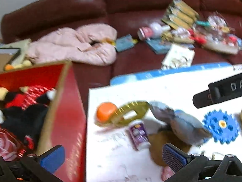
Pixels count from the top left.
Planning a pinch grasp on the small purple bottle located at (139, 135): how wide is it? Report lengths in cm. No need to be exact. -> 4 centimetres.
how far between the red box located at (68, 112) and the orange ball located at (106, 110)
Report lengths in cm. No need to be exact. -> 16 centimetres.
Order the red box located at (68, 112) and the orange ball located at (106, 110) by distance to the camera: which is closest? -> The red box.
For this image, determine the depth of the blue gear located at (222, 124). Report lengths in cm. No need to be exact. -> 38 centimetres.
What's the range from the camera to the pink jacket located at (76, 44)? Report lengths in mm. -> 868 millimetres.
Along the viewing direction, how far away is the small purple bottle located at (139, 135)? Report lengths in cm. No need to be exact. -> 38 centimetres.
